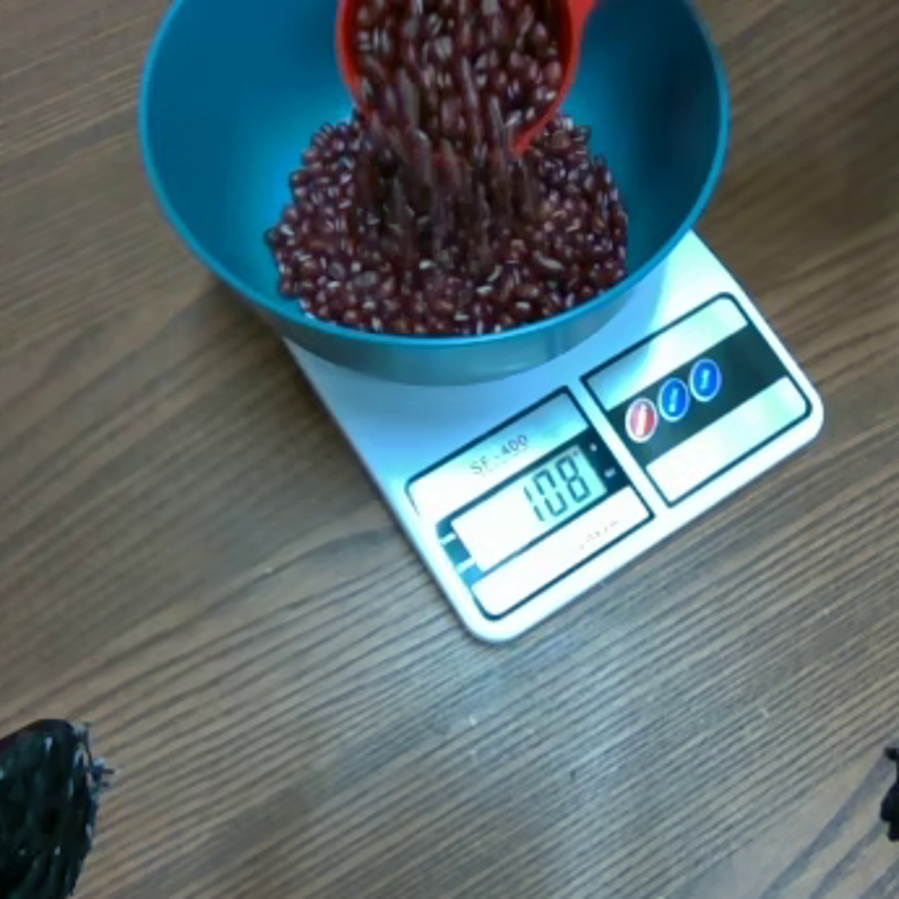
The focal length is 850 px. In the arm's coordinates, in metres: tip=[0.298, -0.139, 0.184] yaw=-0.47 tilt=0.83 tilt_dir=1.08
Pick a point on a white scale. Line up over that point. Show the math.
White scale: at (545, 467)
Spot straight below the gripper: (486, 790)
Gap right in the picture ≈ 0.019 m
Gap up in the picture ≈ 0.104 m
Picture right, in the arm's axes = (cos(yaw), sin(yaw)) = (cos(-0.47), sin(-0.47)) = (0.892, -0.453)
Picture up, in the arm's axes = (-sin(yaw), cos(yaw)) = (0.453, 0.892)
Move = gap right · picture right + gap up · picture up = 0.019 · (0.892, -0.453) + 0.104 · (0.453, 0.892) = (0.064, 0.084) m
Goal = tip + move = (0.298, -0.139) + (0.064, 0.084) = (0.362, -0.055) m
Distance to move = √(0.064² + 0.084²) = 0.106 m
Lined up already (within 0.02 m)? 0.106 ≥ 0.02, so no
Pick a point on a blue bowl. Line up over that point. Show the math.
Blue bowl: at (246, 89)
Spot straight below the gripper: (486, 790)
Gap right in the picture ≈ -0.084 m
Gap up in the picture ≈ 0.213 m
Picture right, in the arm's axes = (cos(yaw), sin(yaw)) = (cos(-0.47), sin(-0.47)) = (0.892, -0.453)
Picture up, in the arm's axes = (-sin(yaw), cos(yaw)) = (0.453, 0.892)
Move = gap right · picture right + gap up · picture up = -0.084 · (0.892, -0.453) + 0.213 · (0.453, 0.892) = (0.022, 0.228) m
Goal = tip + move = (0.298, -0.139) + (0.022, 0.228) = (0.320, 0.089) m
Distance to move = √(0.022² + 0.228²) = 0.229 m
Lined up already (within 0.02 m)? 0.229 ≥ 0.02, so no
